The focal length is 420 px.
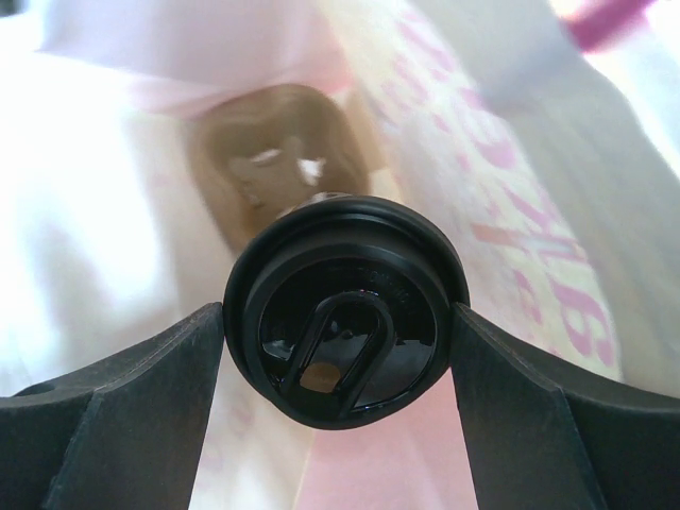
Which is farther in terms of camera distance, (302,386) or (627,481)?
(302,386)

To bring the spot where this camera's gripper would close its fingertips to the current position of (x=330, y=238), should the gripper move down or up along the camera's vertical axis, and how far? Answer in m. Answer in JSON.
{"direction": "up", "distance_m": 0.026}

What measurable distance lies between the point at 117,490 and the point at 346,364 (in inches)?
3.21

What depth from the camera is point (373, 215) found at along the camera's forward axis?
0.138 metres

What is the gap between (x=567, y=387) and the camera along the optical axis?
0.076 m

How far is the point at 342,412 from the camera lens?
148 millimetres

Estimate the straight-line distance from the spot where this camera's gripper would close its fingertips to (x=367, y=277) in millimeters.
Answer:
23

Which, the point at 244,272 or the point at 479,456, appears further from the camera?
the point at 244,272

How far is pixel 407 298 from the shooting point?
0.135 metres

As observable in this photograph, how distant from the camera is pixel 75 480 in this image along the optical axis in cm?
6.6

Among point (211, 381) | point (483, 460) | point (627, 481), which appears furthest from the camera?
point (211, 381)

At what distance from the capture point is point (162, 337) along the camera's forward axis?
10.8 centimetres

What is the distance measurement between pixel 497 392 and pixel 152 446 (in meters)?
0.080

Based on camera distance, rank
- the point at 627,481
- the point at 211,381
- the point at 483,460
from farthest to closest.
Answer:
1. the point at 211,381
2. the point at 483,460
3. the point at 627,481

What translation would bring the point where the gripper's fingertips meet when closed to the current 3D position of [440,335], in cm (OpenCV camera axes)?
(3.5, 0.6, -1.1)

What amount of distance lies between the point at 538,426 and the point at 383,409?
7.7 cm

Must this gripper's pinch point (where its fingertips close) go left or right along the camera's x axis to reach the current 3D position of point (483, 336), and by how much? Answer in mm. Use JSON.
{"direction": "right", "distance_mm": 39}

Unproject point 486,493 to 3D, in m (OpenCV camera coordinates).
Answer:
(0.038, 0.062, 0.109)

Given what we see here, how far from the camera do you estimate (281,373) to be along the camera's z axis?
0.143 meters

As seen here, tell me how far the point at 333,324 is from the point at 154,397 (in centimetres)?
6.2

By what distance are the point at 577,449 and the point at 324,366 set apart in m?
0.089

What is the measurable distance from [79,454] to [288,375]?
81mm

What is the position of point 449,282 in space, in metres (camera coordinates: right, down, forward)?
(0.038, 0.008, 0.145)

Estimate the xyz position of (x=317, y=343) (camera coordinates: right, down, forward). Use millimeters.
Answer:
(-8, 28, 140)

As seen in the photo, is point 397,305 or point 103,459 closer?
point 103,459

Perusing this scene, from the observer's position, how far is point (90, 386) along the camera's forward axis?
0.076m

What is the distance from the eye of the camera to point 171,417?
99 mm
